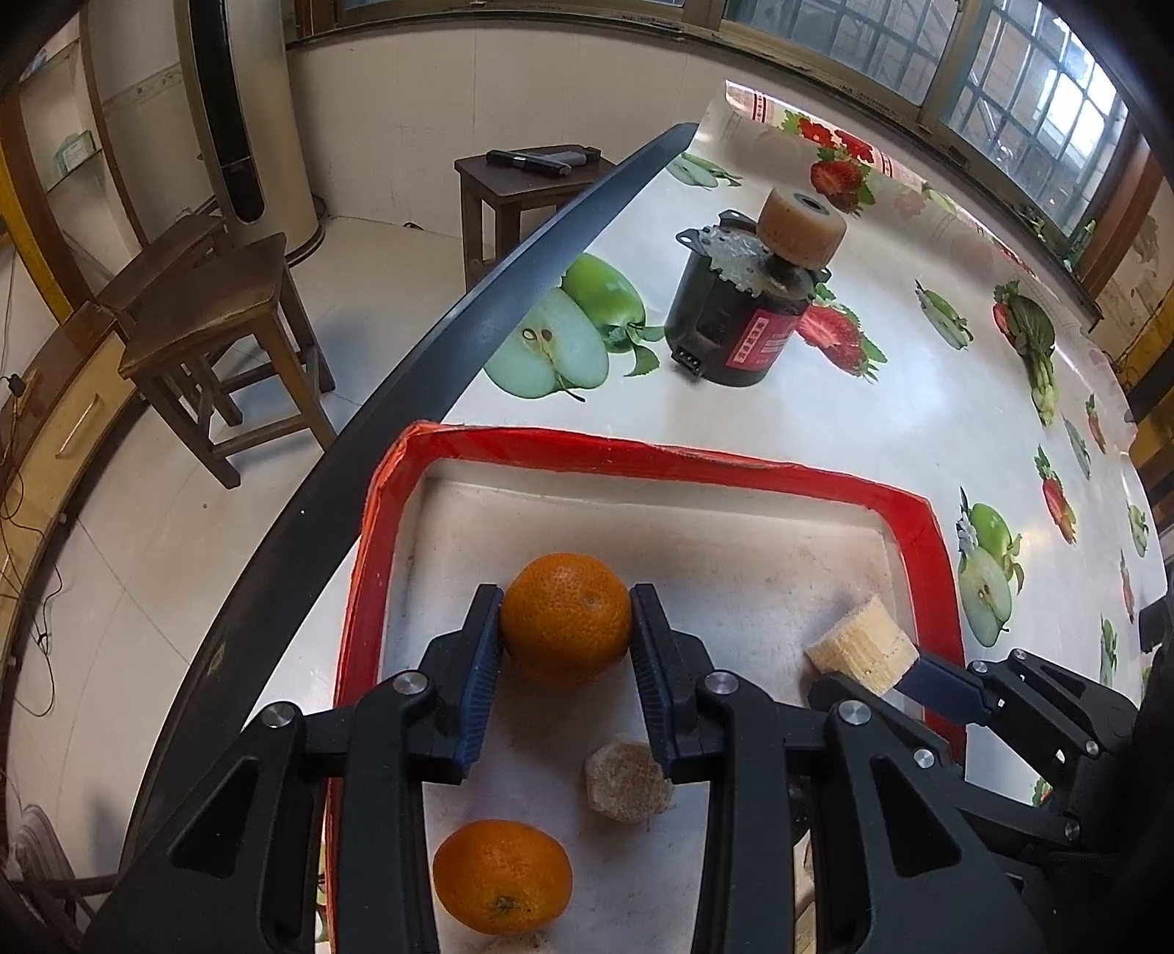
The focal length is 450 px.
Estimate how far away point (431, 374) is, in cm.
17.5
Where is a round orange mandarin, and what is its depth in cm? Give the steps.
Location: (567, 619)
Edge pixels: (500, 620), (631, 620)
Apparent span = 631 - 500 = 131 px
Physical span ≈ 3.2 cm
Depth = focal length * physical span / apparent span = 450 * 3.2 / 131 = 11.0 cm
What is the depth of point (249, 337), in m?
1.127
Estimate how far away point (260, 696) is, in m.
0.102
